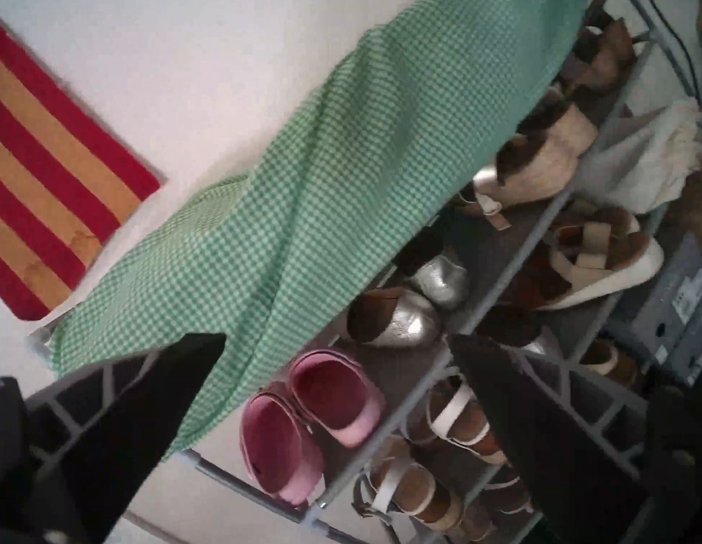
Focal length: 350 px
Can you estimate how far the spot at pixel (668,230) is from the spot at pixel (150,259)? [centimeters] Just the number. 69.2
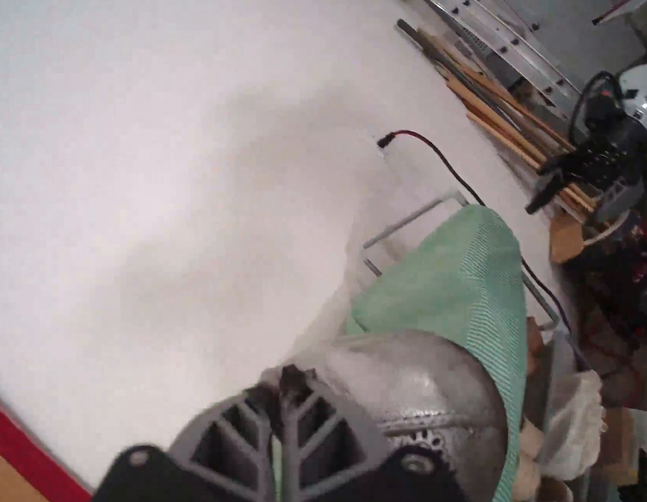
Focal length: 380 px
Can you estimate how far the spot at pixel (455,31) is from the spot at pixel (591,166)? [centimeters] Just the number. 222.9
